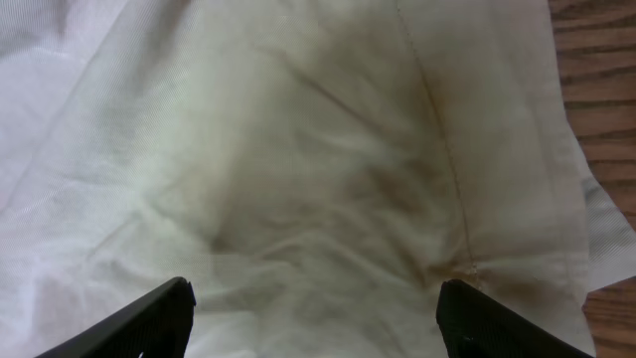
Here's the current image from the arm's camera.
Need the vertical delta between the gripper's pointing axis and the cloth at (354, 95) in gripper coordinates. Use m. Count down as positive. -> -0.048
Would the cloth at (354, 95) remain out ahead of the end effector after it moves 0.03 m forward? -> yep
Check: the cloth at (354, 95) lies to the left of the end effector? -> nope
